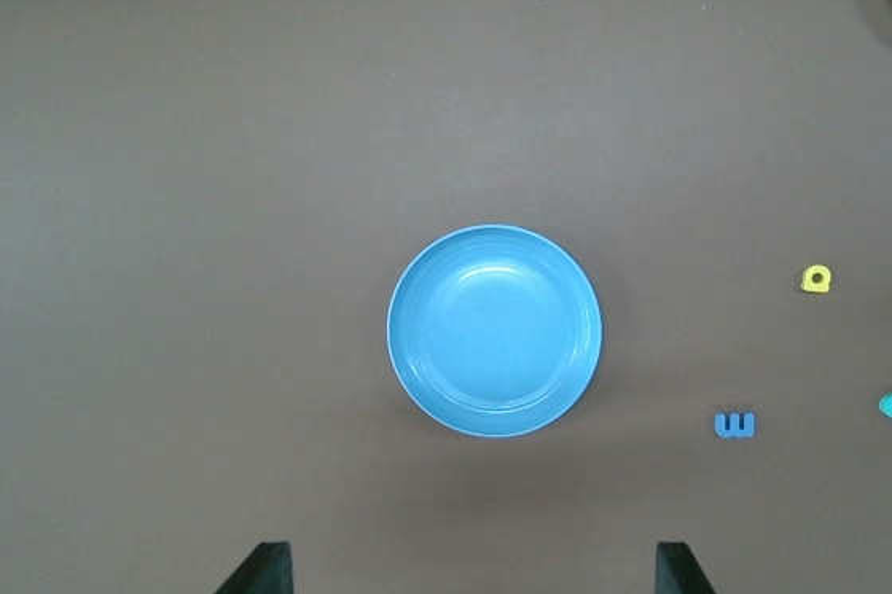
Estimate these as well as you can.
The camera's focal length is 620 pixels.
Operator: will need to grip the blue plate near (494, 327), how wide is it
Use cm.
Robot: 19.7
